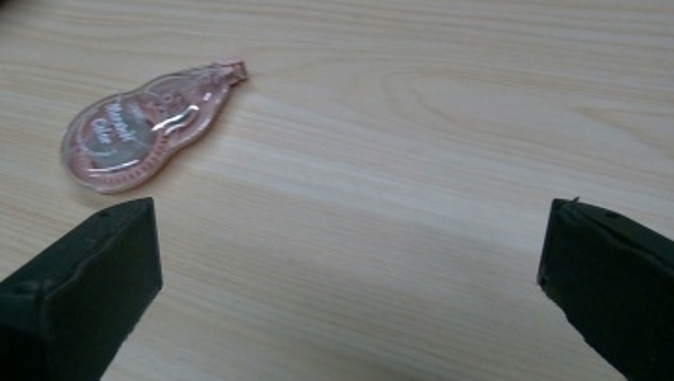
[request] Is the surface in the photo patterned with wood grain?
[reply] Yes, it is.
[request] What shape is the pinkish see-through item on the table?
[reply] It is shaped like a teardrop, rounded at one end and narrow at the other.
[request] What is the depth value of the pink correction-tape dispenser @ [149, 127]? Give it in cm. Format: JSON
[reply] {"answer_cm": 17.1}
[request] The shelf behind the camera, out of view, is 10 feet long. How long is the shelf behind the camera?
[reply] The shelf behind the camera is 10 feet long.
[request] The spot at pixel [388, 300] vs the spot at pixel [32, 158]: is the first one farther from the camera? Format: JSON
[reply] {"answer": false}
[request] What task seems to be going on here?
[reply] The gripper seems to be getting ready to pick up a small item from the table.
